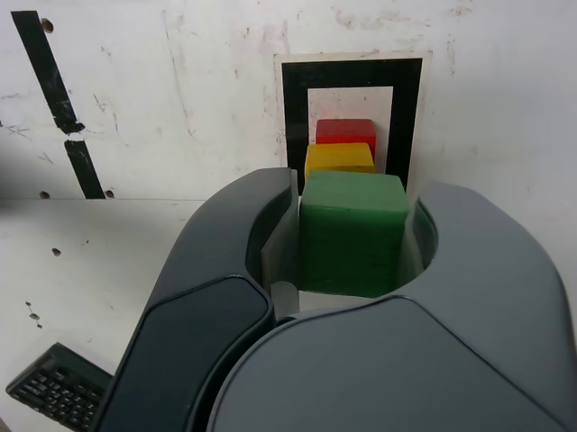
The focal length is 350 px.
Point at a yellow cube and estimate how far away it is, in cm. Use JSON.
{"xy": [353, 157], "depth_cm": 21.3}
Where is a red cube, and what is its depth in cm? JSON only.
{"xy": [334, 130], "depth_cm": 24.2}
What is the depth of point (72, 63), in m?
0.260
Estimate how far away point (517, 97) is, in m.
0.244
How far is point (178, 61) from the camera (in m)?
0.253
